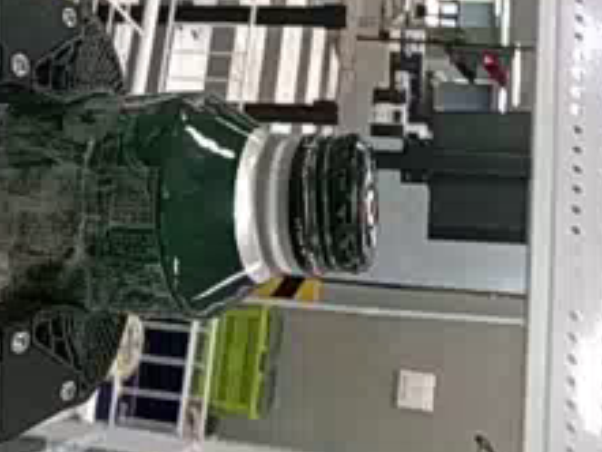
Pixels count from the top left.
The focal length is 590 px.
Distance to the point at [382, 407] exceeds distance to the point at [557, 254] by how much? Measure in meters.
1.62 m
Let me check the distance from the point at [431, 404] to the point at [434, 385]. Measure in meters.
0.06 m
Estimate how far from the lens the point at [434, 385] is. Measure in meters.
2.03 m
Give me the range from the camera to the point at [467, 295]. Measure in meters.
2.08 m
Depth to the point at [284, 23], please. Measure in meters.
1.80 m
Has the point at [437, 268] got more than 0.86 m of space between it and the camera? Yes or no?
yes
